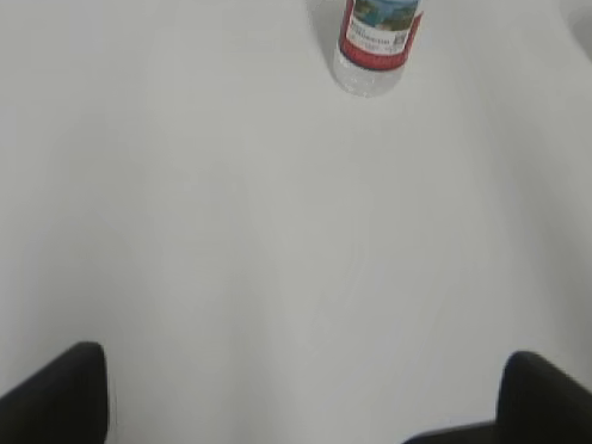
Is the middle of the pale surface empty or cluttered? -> The middle of the pale surface is empty.
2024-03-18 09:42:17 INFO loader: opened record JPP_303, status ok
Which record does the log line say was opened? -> The log line says record JPP_303 was opened.
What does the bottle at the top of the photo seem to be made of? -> It seems to be made of clear plastic.
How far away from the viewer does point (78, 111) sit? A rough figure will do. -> 48 centimetres
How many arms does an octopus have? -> An octopus has eight arms.
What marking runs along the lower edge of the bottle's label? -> A red band
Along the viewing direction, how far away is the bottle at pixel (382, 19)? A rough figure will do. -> 44 centimetres
